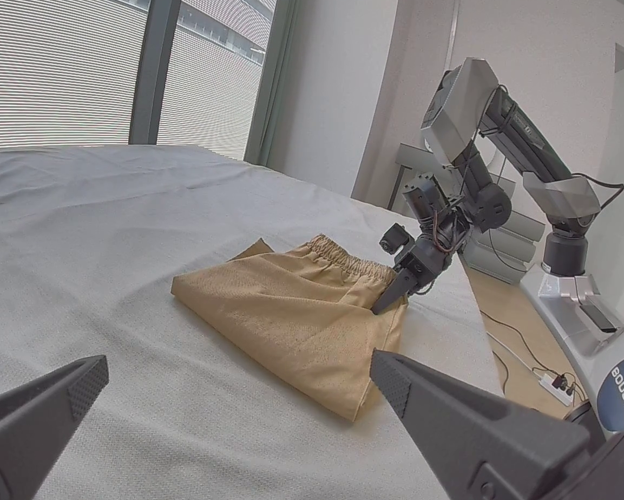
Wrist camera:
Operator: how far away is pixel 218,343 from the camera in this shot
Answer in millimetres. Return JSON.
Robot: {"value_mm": 279}
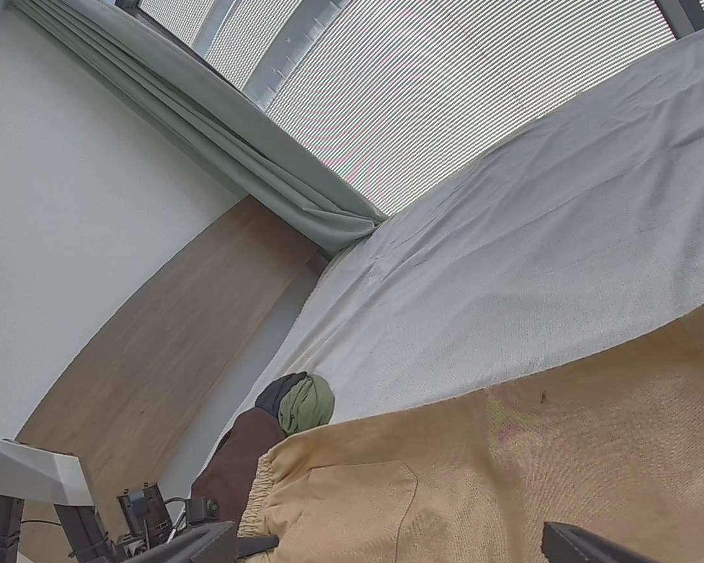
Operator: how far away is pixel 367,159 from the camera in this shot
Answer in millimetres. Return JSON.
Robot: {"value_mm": 1296}
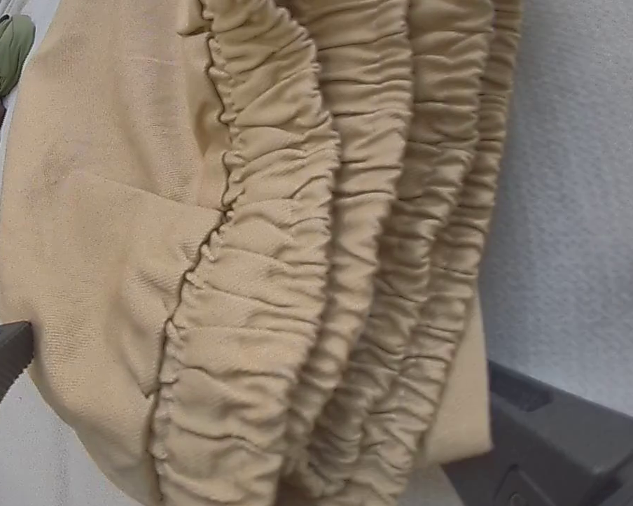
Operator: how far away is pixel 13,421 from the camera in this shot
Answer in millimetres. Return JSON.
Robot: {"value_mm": 183}
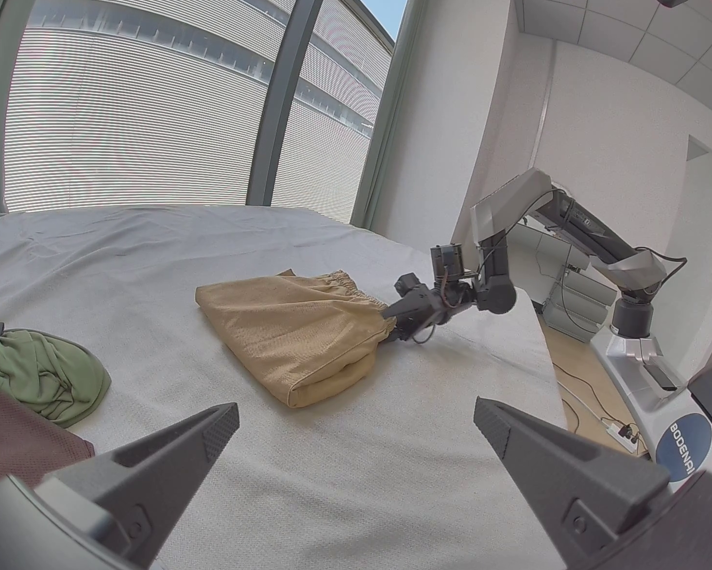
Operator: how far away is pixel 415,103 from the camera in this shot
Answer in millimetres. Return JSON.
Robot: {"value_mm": 1768}
